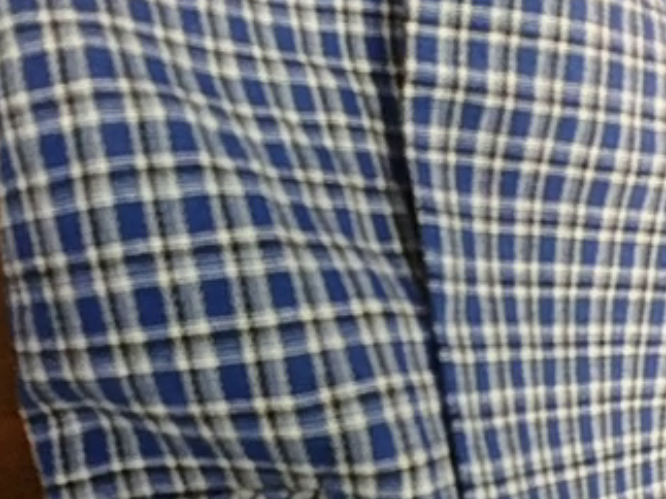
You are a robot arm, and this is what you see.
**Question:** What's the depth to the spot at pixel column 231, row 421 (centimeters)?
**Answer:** About 8cm.

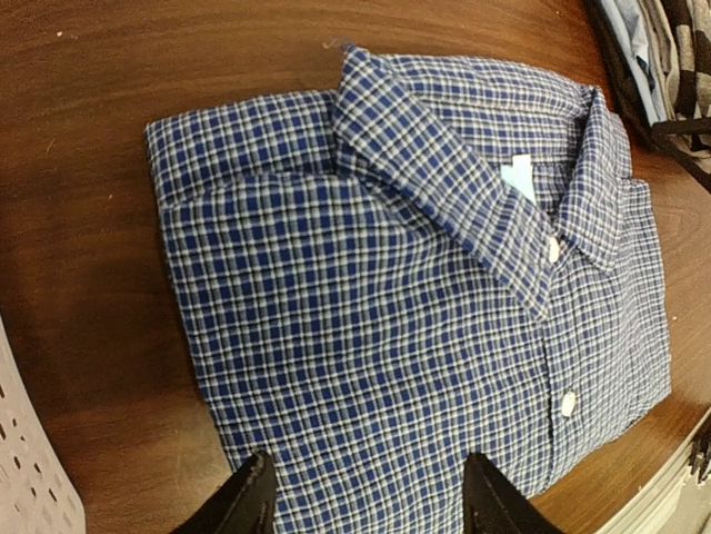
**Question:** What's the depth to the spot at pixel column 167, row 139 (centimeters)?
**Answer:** About 12cm.

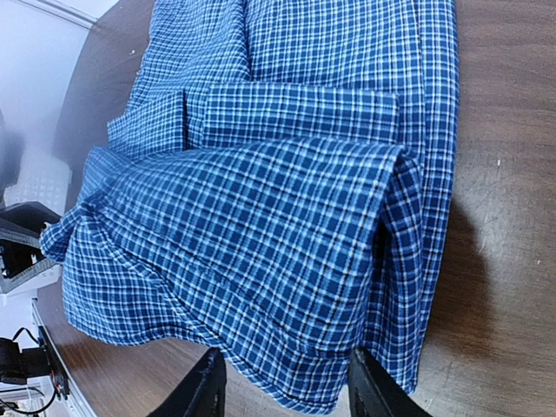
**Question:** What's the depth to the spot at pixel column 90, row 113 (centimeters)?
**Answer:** About 37cm.

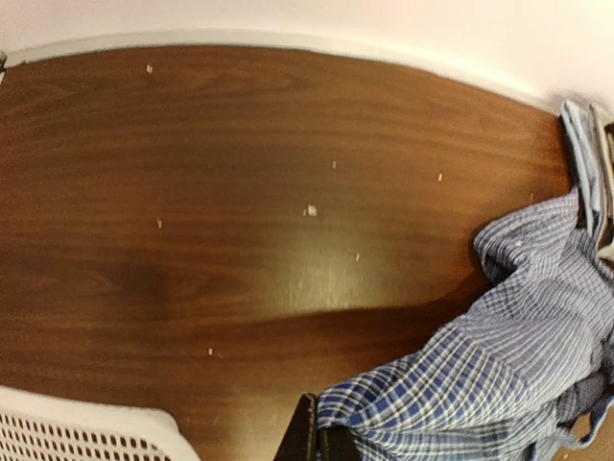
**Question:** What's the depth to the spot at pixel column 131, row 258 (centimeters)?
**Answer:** About 23cm.

